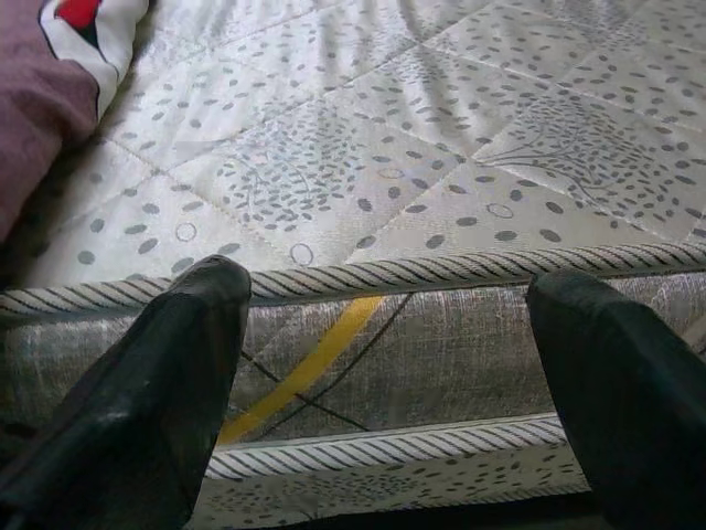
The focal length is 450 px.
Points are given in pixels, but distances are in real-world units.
[INFO] straight-line distance the spot at pixel (91, 232) to the spot at pixel (386, 329): 12.6 cm
[INFO] the spot at pixel (280, 229) observed depth: 18.5 cm
[INFO] the spot at pixel (189, 210) to the spot at pixel (280, 229) dist: 4.2 cm
[INFO] distant one of the spot at pixel (175, 167), the spot at pixel (596, 440): the spot at pixel (175, 167)
[INFO] the spot at pixel (175, 167) to the spot at pixel (681, 155) dist: 24.8 cm
[INFO] the spot at pixel (189, 210) observed depth: 19.2 cm
